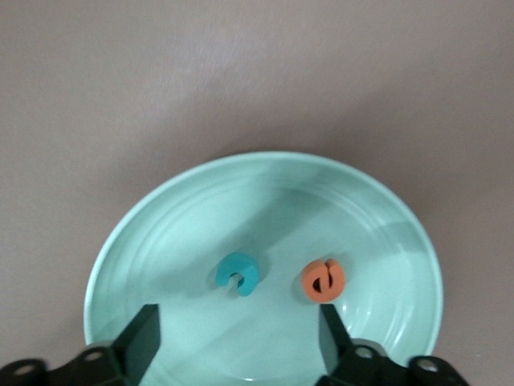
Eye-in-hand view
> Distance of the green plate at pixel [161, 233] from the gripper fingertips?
approx. 6.1 centimetres
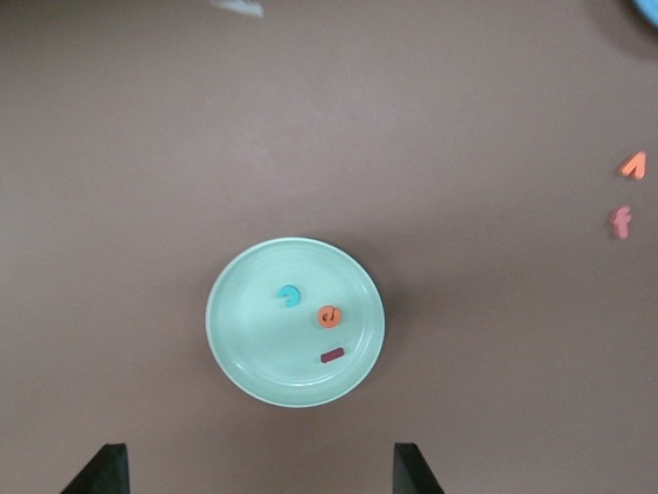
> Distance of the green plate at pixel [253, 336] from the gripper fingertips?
approx. 36.1 centimetres
